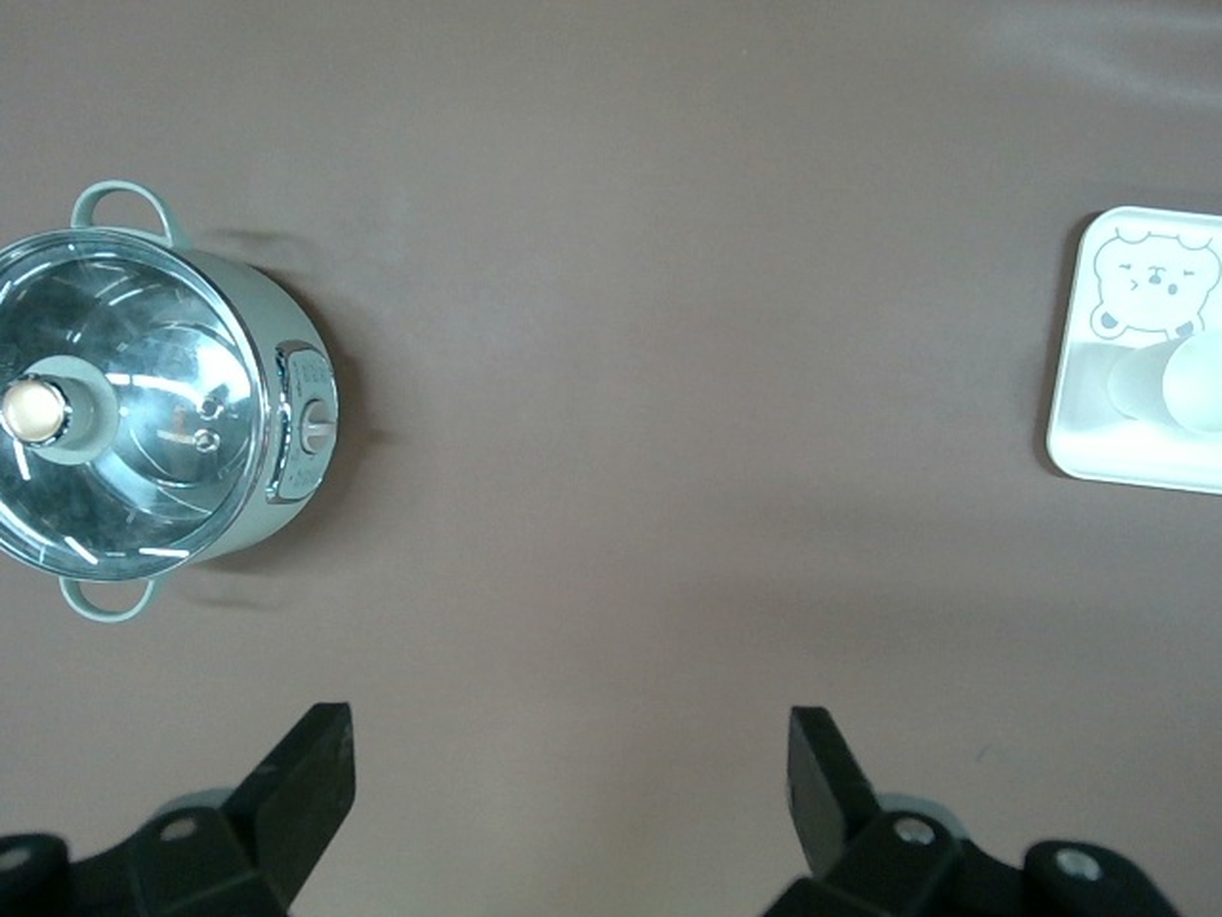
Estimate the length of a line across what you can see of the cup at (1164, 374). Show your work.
Actual size ≈ 6.6 cm
Edge pixels: (1164, 342), (1164, 425)
Apparent size = 425 - 342 = 83 px
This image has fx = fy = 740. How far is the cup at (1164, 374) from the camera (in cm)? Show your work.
Depth = focal length × actual size / apparent size = 740 × 6.6 / 83 = 58.8 cm
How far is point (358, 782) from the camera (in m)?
0.671
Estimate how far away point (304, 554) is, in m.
0.651
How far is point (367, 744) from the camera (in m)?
0.667
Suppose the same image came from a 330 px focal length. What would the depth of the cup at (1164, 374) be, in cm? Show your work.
Depth = focal length × actual size / apparent size = 330 × 6.6 / 83 = 26.2 cm
